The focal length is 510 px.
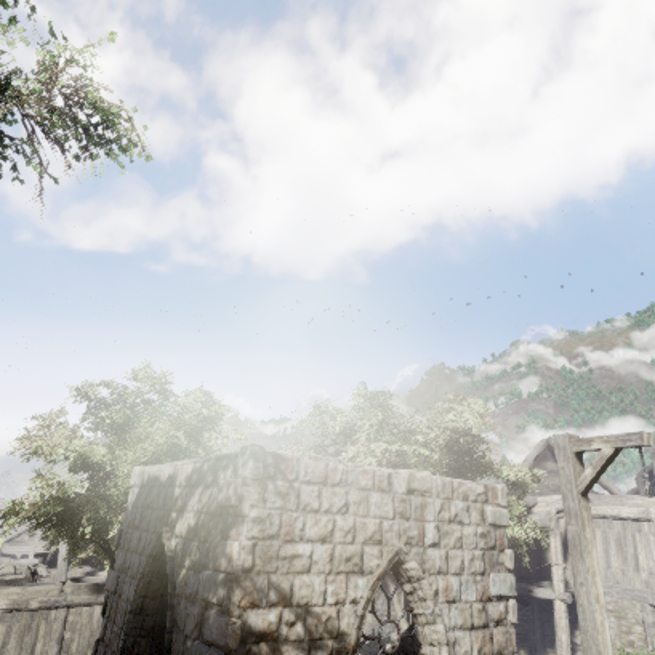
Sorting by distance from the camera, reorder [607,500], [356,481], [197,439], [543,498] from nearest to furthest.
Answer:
[356,481] → [197,439] → [607,500] → [543,498]

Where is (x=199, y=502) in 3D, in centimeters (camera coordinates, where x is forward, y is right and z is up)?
(926, -220, -292)

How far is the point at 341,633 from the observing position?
835 centimetres

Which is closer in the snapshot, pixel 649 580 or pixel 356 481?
pixel 356 481

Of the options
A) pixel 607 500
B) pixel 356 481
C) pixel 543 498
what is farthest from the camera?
pixel 543 498

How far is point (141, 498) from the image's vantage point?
38.6ft

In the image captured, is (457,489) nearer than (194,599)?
No

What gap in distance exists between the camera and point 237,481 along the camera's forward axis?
8.19 m

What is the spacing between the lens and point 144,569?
10.3m

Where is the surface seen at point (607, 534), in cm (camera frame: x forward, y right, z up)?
(1974, 1017, -731)

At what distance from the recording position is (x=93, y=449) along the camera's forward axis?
628 inches

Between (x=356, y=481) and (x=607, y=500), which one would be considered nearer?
(x=356, y=481)

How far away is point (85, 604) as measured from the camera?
23.1 meters

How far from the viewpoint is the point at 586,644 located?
311 inches

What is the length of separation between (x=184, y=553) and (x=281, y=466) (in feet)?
8.09

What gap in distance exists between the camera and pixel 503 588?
1051 cm

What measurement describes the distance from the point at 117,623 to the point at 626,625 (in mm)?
16618

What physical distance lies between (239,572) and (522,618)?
18311 millimetres

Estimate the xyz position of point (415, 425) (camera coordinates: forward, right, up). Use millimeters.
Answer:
(20683, 3439, -3646)

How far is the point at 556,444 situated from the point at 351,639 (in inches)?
174

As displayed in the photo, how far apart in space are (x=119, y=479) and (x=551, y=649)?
54.9 feet

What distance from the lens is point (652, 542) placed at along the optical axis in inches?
730

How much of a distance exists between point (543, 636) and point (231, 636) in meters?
17.9
